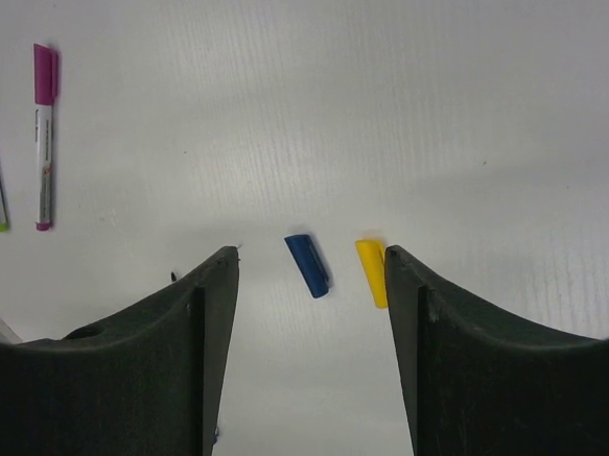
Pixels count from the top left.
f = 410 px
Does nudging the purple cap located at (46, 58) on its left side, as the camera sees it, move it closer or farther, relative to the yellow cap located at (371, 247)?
Closer.
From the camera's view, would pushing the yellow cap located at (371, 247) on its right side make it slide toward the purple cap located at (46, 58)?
Yes.
